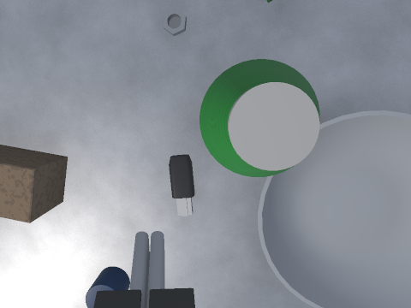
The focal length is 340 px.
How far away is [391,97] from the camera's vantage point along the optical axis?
0.261 m

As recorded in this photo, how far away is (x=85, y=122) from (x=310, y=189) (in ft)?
0.609

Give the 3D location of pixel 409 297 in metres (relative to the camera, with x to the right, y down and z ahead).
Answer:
(0.145, 0.102, 0.256)

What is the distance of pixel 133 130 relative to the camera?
0.273 meters

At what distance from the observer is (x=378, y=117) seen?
23.5cm

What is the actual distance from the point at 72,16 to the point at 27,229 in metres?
0.184

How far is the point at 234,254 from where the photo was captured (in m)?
0.285

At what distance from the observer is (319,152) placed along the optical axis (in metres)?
0.259

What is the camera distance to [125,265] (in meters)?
0.291

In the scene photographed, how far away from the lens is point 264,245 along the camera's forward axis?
248 millimetres

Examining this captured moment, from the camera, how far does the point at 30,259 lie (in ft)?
0.965

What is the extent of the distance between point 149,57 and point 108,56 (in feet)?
0.108

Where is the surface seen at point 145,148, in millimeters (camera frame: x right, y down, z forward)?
(-48, -4, 274)

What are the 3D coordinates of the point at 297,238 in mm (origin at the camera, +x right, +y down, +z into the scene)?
(71, 65, 272)

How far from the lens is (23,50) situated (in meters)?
0.266
